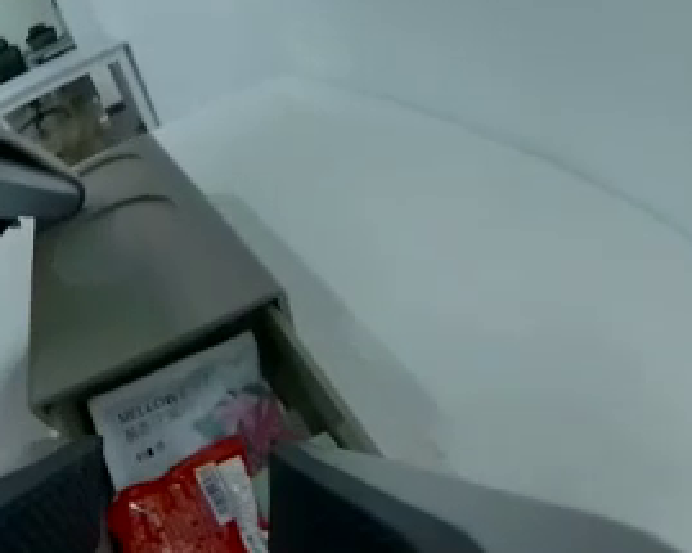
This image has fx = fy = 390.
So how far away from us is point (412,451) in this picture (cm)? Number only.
18.1

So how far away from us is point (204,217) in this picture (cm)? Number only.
19.7

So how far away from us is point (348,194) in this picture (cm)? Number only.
32.2

